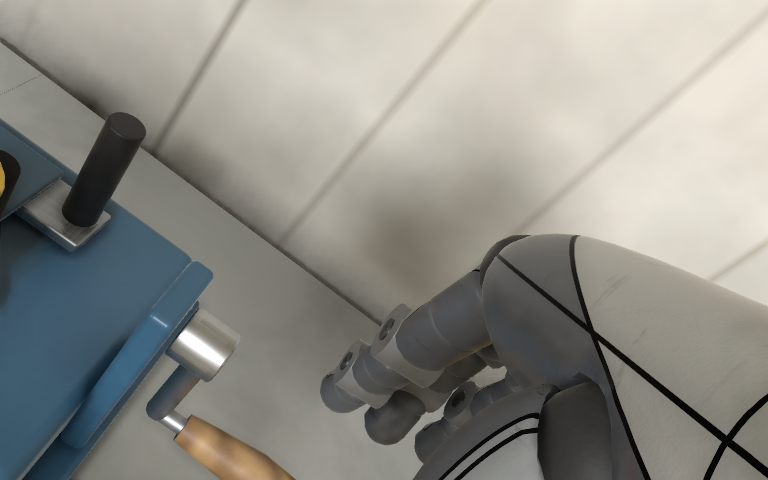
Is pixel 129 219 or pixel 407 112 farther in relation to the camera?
pixel 407 112

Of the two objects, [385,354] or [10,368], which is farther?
[10,368]

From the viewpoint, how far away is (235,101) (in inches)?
23.65

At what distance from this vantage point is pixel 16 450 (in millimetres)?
321

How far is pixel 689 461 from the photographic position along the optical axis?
65 mm

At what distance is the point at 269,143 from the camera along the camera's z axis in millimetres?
615

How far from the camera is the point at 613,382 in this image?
0.082 m

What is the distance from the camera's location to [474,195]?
0.595 m

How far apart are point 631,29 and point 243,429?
40.8cm

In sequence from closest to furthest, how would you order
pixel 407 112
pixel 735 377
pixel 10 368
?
pixel 735 377 → pixel 10 368 → pixel 407 112

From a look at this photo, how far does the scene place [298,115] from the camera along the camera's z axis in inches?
23.36

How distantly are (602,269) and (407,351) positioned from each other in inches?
3.05

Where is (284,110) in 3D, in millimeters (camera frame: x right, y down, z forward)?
(-88, -115, 594)

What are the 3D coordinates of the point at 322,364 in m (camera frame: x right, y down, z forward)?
(-0.053, 0.107, 0.575)

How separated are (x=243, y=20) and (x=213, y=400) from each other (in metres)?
0.308

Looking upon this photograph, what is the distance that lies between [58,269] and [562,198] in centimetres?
39.4

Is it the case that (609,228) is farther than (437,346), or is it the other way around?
(609,228)

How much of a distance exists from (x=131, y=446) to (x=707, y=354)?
0.425 meters

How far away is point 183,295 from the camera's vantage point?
336 millimetres

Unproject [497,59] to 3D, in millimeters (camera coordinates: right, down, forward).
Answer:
(89, -142, 527)

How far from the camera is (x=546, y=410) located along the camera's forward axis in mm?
88

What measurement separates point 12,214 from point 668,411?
416mm

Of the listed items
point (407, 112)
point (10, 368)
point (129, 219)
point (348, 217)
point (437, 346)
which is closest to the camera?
point (437, 346)
